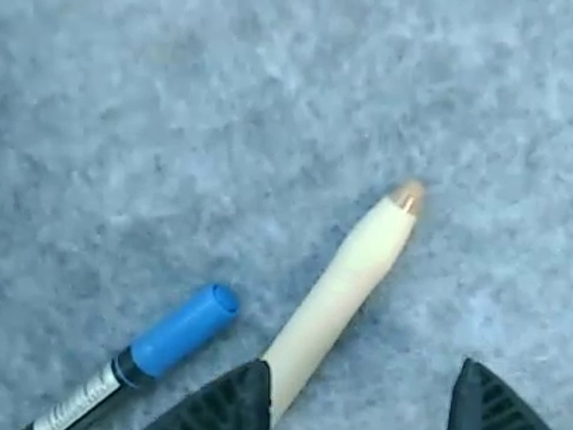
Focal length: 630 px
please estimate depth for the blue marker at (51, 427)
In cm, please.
15.7 cm
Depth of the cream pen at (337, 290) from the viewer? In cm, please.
13.5 cm
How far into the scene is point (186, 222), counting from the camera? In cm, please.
14.4 cm
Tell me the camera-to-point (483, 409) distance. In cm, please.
10.7 cm
